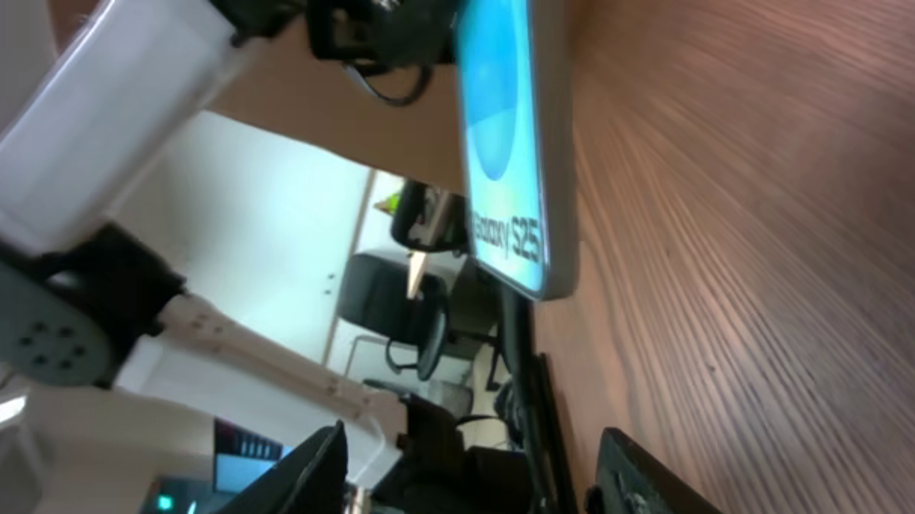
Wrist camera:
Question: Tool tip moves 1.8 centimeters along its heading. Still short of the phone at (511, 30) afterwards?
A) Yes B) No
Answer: A)

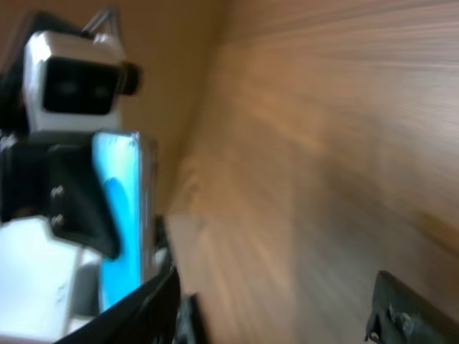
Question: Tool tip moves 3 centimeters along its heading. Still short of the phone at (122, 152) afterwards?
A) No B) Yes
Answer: B)

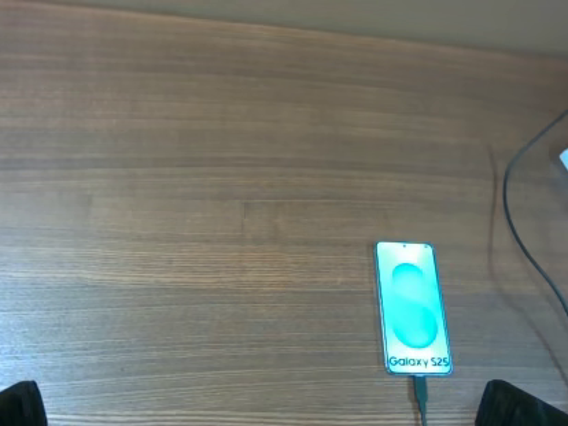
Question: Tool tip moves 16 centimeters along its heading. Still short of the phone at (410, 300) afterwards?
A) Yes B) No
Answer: A)

